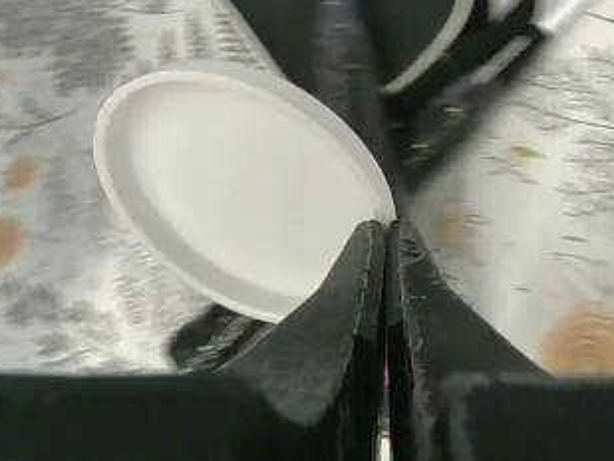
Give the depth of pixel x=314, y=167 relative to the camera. 15.6 centimeters
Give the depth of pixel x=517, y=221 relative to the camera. 31.0 centimeters
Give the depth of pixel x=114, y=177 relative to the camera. 17.6 centimeters
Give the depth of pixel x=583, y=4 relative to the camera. 31.1 centimeters
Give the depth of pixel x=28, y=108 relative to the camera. 45.6 centimeters
